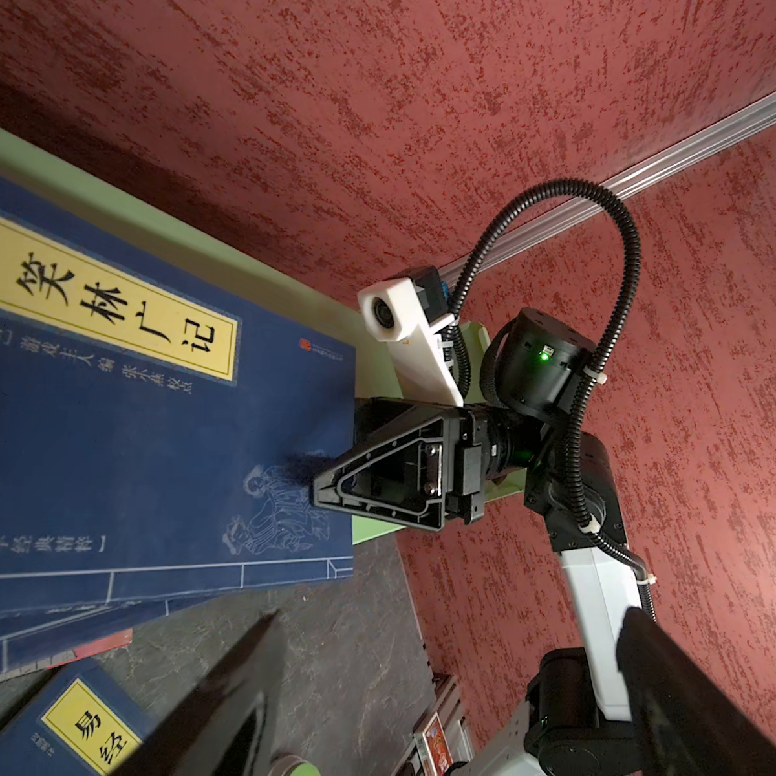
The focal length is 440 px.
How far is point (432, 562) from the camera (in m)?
0.913
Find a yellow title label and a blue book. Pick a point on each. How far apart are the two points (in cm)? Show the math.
Yellow title label: pixel (28, 276), depth ≈ 15.0 cm
Blue book: pixel (88, 421), depth ≈ 15.4 cm
Gap in the image plane ≈ 5.0 cm
Depth gap = 15.4 - 15.0 = 0.4 cm
Total distance = √(gap in the image plane² + depth gap²) = √(5.0² + 0.4²) = 5.0 cm
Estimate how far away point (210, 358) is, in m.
0.204
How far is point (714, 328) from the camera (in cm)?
75.4
